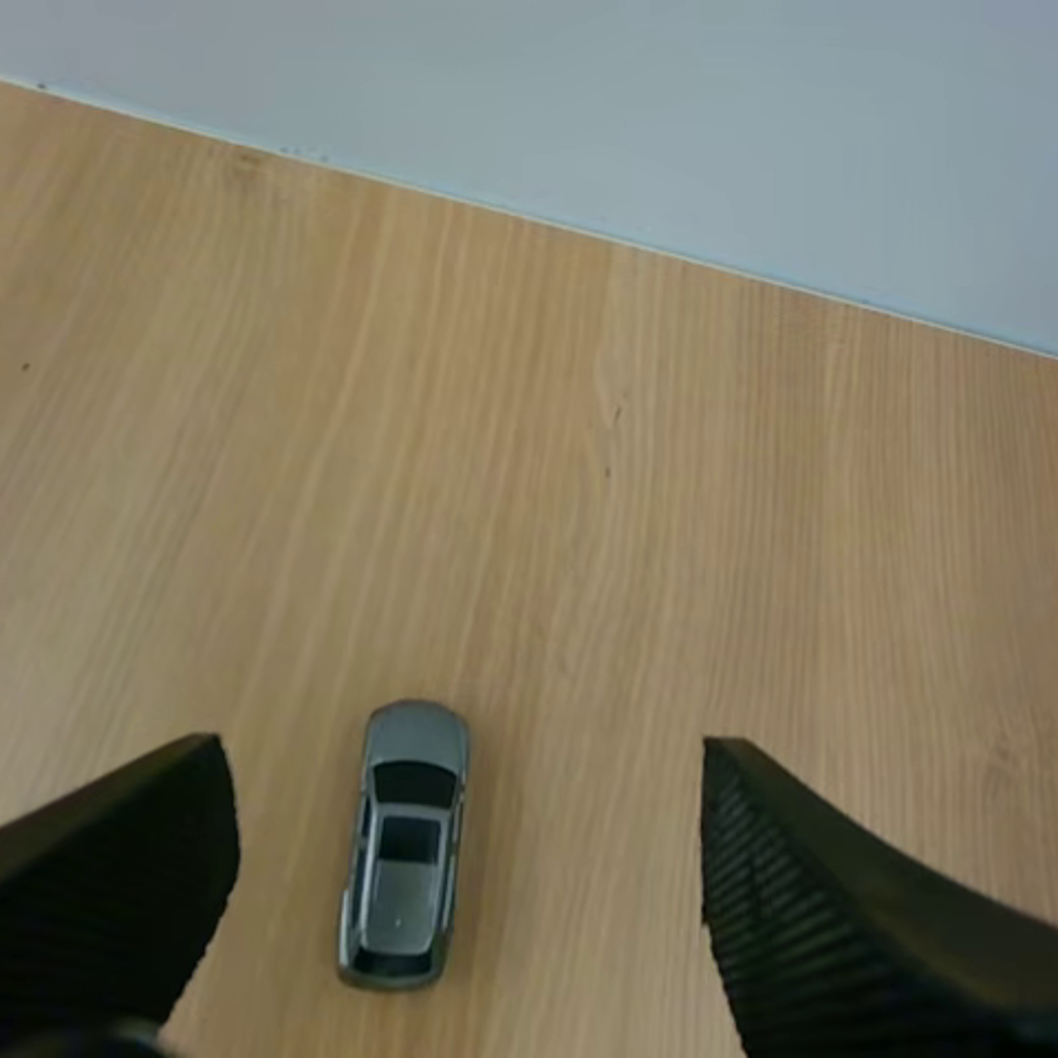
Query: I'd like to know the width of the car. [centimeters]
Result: 2.4 cm
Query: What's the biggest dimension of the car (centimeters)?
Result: 6.6 cm
